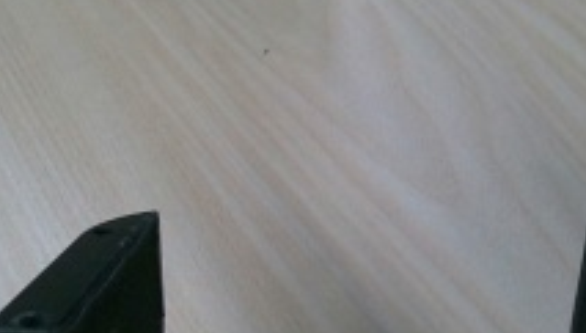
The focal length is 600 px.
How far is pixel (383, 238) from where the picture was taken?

160 mm

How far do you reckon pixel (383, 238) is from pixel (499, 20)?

77 mm

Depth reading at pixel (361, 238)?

160 mm

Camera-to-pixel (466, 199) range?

161 mm

